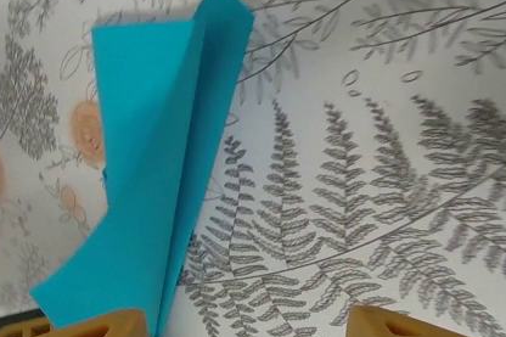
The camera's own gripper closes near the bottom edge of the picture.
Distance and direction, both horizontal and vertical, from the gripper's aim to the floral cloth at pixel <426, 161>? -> 4.8 cm right and 1.5 cm up should do it.
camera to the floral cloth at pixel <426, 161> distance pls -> The camera is 12.7 cm from the floral cloth at pixel <426, 161>.
